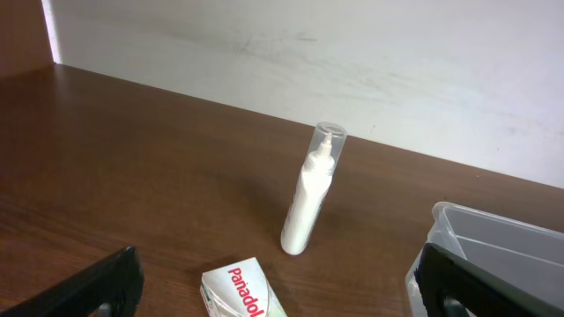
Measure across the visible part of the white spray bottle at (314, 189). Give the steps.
Actual size ~ 2.8 cm
Endpoints: (297, 184), (325, 193)
Size in pixels = sqrt((325 - 297)**2 + (193 - 184)**2) = 29 px
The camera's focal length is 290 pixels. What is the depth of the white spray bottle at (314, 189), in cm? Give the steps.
Distance from the camera = focal length * actual size / size in pixels = 290 * 2.8 / 29 = 28.0 cm
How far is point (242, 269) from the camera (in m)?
0.248
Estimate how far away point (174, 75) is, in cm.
61.9
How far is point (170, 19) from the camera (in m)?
0.567
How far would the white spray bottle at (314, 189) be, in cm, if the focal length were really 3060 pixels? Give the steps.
Distance from the camera = focal length * actual size / size in pixels = 3060 * 2.8 / 29 = 295.4 cm
